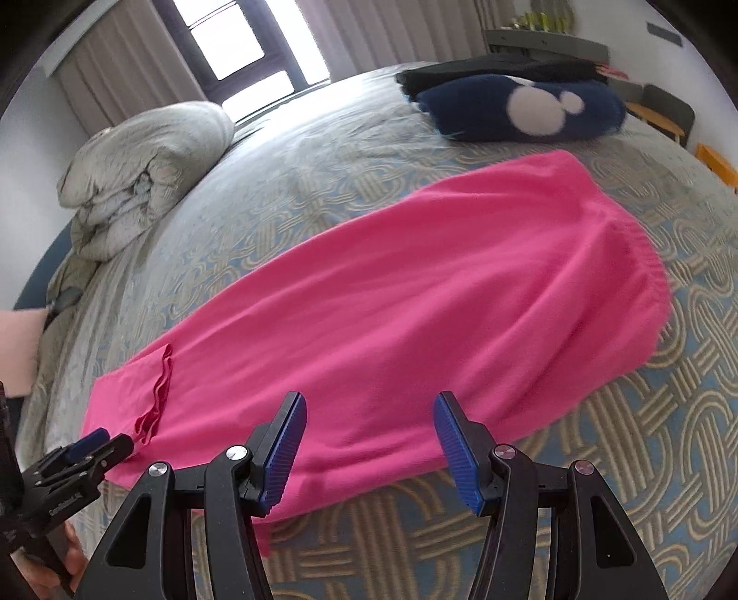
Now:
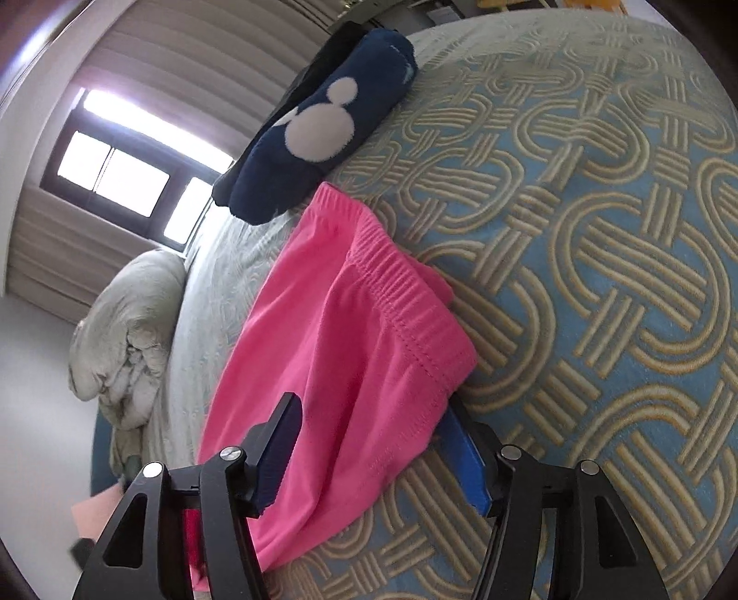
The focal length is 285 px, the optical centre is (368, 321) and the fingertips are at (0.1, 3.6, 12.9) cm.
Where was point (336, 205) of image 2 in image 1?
[577, 173]
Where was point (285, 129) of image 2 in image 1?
[516, 87]
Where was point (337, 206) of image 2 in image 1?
[578, 175]
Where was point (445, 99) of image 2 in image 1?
[627, 168]
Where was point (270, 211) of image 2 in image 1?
[455, 129]
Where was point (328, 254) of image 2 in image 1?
[541, 198]
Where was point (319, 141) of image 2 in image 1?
[531, 116]
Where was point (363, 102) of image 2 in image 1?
[576, 121]
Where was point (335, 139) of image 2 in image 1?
[541, 126]
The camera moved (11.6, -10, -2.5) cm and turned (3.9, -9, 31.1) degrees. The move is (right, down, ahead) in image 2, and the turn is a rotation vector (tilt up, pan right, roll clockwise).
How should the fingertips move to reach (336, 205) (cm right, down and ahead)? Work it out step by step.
In image 1: (577, 173)
Lens distortion: too large to triangulate
Depth by eye ≈ 17.0 cm
Right of the camera ≈ -2.1 cm
Down from the camera ≈ -7.4 cm
From the fingertips = (right, down, depth) - fingertips = (-2.1, -7.4, 17.0) - (0.1, 3.6, 12.9) = (-2.2, -11.0, 4.1) cm
Between the fingers? no
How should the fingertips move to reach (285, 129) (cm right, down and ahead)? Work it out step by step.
In image 1: (516, 87)
Lens distortion: too large to triangulate
Depth by eye ≈ 21.1 cm
Right of the camera ≈ -7.7 cm
Down from the camera ≈ -17.7 cm
From the fingertips = (right, down, depth) - fingertips = (-7.7, -17.7, 21.1) - (0.1, 3.6, 12.9) = (-7.8, -21.3, 8.2) cm
Between the fingers? no
